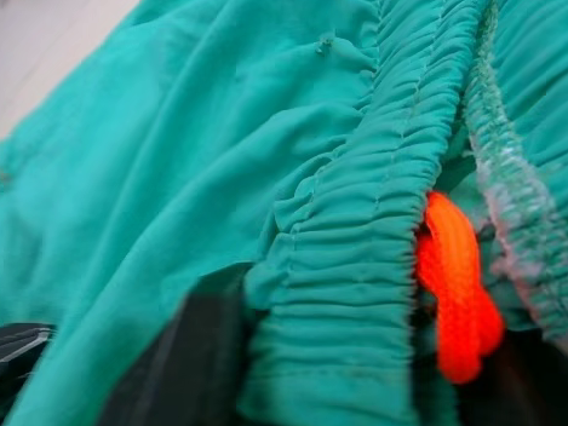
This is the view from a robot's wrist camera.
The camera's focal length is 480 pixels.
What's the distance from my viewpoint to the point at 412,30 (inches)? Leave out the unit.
3.8
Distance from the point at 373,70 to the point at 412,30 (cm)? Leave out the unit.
1.3
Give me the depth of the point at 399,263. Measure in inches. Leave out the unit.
2.5
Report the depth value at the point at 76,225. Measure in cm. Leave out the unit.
15.0
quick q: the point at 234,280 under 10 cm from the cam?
yes
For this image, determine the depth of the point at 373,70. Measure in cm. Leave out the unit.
10.8
